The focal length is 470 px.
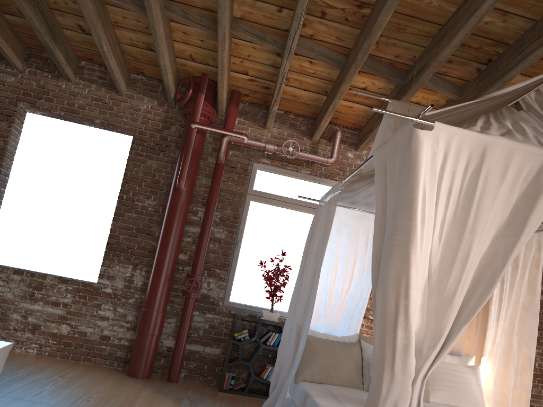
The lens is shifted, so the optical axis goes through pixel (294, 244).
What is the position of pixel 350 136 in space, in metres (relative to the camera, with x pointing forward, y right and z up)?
(5.88, 0.69, 1.35)

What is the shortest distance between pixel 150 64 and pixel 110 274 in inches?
94.4

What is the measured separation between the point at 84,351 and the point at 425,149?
14.8ft

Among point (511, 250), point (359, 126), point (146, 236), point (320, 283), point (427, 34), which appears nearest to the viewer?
point (511, 250)

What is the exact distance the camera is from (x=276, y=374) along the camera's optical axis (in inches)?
166

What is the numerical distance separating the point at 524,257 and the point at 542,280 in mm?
2359

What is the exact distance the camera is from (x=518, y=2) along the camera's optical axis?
3342mm

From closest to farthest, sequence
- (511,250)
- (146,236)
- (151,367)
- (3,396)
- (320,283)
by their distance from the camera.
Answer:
(511,250), (3,396), (320,283), (151,367), (146,236)

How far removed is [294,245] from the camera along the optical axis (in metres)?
5.74

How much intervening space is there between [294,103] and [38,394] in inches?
155

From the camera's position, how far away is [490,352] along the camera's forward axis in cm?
439

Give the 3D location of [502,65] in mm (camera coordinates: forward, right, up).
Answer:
(3862, 1708, 1475)

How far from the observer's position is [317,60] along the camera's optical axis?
4.53m

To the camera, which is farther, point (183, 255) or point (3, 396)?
point (183, 255)

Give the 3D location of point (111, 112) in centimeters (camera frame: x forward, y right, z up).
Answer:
(546, -215, 154)

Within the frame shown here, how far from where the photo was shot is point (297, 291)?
13.5 feet

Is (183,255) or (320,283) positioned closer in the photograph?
(320,283)

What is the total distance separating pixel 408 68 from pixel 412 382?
3.22m

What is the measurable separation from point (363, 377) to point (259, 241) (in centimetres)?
227

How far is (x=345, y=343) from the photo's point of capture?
4.17 metres

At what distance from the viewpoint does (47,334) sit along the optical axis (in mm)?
5147

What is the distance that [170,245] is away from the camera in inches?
202

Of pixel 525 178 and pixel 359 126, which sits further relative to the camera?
pixel 359 126
